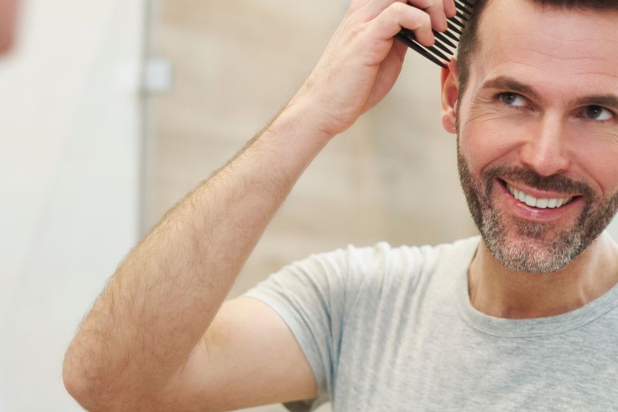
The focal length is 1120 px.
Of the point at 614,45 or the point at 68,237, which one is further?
the point at 68,237

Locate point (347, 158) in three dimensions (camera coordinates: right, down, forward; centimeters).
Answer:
(6, -8, 185)

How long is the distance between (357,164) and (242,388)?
811 millimetres

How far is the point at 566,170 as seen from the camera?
3.29 feet

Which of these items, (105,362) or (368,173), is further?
(368,173)

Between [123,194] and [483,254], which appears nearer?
[483,254]

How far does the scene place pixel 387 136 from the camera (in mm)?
1849

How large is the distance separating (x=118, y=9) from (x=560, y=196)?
1014 millimetres

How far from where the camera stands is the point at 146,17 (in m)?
1.91

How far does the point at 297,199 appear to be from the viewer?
1865mm

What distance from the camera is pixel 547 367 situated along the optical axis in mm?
1017

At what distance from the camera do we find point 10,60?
1.43 metres

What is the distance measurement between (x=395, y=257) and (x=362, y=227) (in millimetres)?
665

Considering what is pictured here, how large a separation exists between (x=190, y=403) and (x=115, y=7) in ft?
3.00

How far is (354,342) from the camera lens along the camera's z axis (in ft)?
3.70

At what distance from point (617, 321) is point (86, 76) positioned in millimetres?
999

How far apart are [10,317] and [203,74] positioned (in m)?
0.59

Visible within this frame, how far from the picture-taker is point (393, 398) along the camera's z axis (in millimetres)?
1066

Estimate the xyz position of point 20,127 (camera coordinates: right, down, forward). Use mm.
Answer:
(-384, -104, 1503)

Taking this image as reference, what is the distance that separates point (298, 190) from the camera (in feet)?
6.08

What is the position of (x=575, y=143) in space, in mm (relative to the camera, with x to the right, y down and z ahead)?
(239, -56, 1010)
